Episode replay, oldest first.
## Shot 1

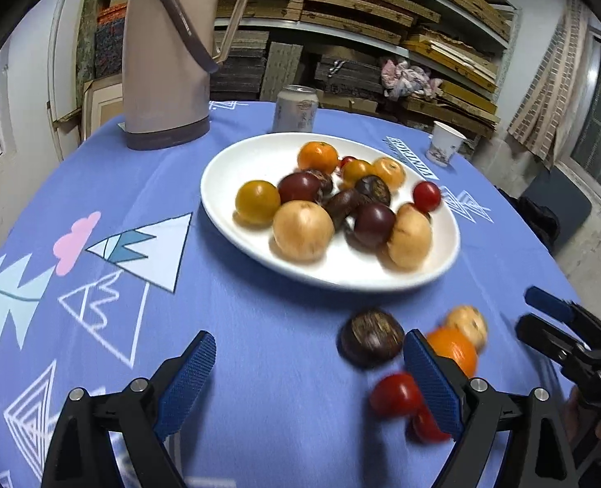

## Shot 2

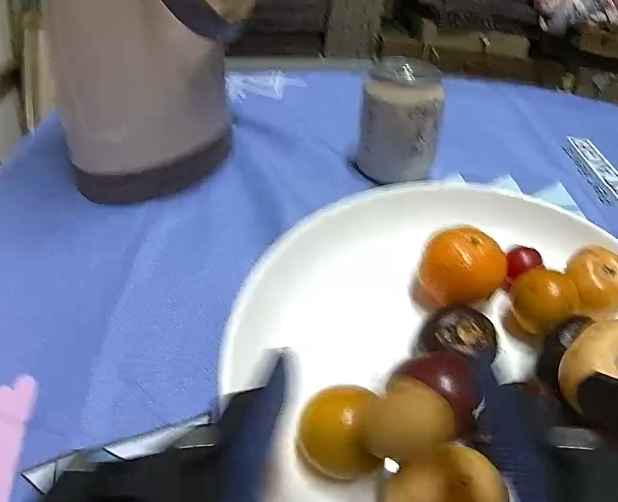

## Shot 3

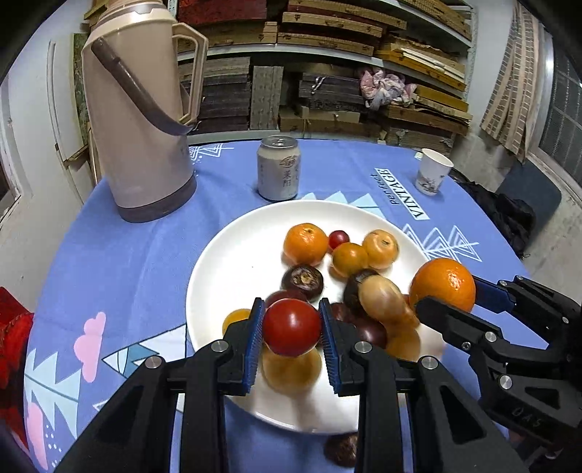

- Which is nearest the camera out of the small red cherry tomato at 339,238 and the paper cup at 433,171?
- I'd say the small red cherry tomato.
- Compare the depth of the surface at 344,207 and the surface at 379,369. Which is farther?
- The surface at 344,207, it's more distant.
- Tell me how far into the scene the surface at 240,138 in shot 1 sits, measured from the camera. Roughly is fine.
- Depth: 0.37 m.
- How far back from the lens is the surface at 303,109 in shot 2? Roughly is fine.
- 0.42 m or so.
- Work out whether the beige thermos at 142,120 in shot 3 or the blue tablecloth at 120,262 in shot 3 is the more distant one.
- the blue tablecloth
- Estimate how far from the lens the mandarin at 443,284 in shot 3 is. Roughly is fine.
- 0.11 m or so.
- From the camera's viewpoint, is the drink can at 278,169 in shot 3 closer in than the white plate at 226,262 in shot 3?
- no
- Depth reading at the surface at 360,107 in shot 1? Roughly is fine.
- I'd say 1.23 m.
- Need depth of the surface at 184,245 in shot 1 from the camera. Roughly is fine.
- Maybe 0.20 m.
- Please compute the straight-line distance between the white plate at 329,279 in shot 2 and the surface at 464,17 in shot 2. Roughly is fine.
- I'd say 1.18 m.
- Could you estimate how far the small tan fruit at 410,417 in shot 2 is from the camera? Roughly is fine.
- Depth: 0.12 m.
